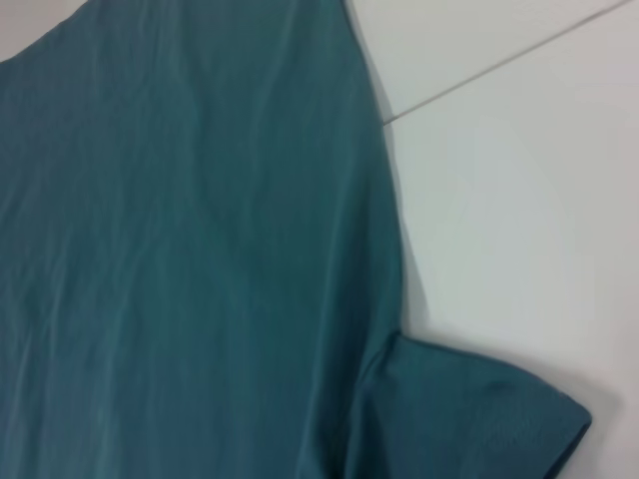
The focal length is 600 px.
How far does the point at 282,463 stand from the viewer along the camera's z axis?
247 millimetres

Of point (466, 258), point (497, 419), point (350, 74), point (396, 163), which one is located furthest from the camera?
point (350, 74)

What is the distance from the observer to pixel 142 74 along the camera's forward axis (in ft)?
1.47

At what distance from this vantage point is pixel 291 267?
0.963ft

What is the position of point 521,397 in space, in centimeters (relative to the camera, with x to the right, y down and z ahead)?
(7.0, 5.6, 21.7)

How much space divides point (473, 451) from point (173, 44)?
357mm

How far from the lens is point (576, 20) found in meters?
0.28

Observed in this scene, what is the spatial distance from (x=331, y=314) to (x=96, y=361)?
0.15 metres

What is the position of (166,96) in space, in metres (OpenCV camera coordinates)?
(-0.110, -0.100, 0.419)

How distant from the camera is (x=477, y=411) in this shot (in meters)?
0.22

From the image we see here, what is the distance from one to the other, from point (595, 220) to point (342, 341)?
111mm

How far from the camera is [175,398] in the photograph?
29.3 centimetres

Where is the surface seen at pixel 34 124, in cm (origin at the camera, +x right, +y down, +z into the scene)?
(-23.6, -9.5, 49.6)

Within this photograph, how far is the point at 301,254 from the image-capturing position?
294 mm

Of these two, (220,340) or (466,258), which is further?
(220,340)

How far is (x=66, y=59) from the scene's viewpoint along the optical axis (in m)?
0.52

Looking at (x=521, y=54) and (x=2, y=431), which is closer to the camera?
(x=521, y=54)

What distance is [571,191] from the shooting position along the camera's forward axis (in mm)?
244

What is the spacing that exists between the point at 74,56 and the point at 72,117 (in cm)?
7.9

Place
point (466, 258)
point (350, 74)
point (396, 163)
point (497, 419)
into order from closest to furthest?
point (497, 419), point (466, 258), point (396, 163), point (350, 74)

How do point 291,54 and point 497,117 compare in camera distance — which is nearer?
point 497,117

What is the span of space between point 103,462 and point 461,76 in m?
0.26

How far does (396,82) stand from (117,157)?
0.673ft
